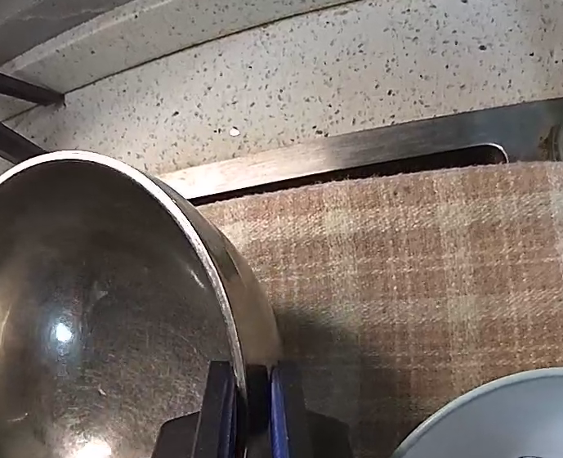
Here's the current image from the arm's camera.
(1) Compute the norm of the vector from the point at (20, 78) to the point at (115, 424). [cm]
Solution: 29.4 centimetres
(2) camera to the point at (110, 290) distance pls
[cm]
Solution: The depth is 17.8 centimetres.
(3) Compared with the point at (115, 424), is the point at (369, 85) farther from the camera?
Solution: yep
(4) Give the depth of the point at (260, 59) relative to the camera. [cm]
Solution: 31.0 centimetres, roughly.
